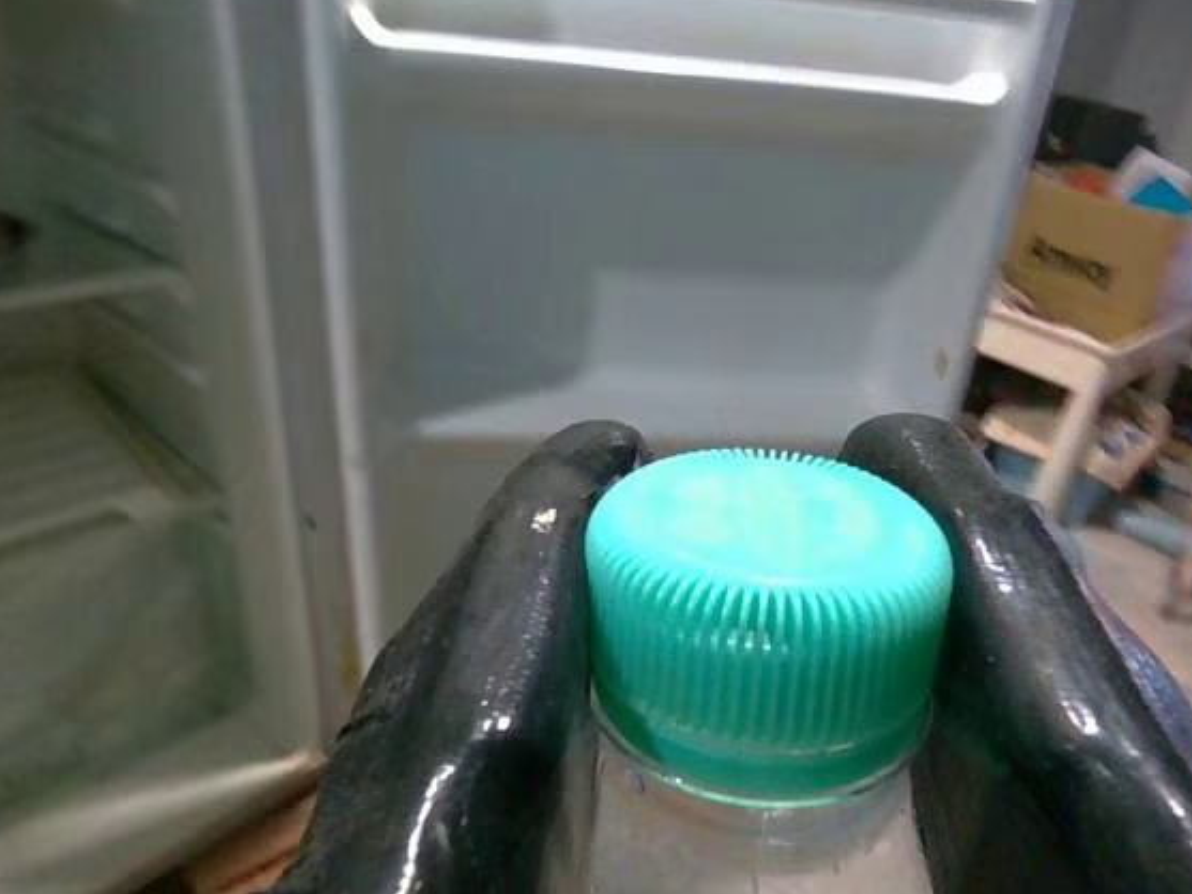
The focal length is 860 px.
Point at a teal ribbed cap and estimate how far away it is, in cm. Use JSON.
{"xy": [773, 587], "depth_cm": 6.4}
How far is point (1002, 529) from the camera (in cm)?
7.2
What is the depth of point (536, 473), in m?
0.081
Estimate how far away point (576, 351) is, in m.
0.558
